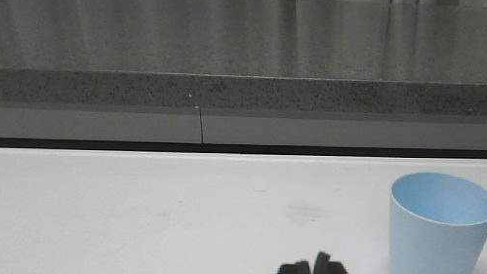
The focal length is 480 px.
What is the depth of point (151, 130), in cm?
57.7
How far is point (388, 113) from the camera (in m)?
0.57
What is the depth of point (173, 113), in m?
0.57
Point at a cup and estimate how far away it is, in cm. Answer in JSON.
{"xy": [442, 214], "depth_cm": 39.1}
